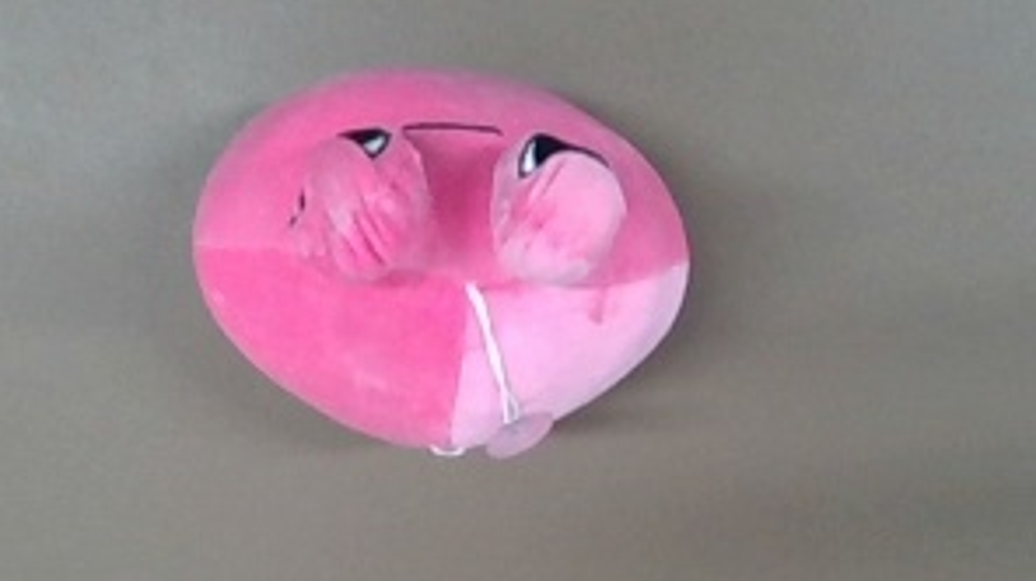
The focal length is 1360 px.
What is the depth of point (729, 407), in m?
0.62
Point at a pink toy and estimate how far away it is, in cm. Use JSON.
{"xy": [442, 257], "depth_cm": 46.1}
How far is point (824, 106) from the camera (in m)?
0.60
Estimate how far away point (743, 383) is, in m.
0.62
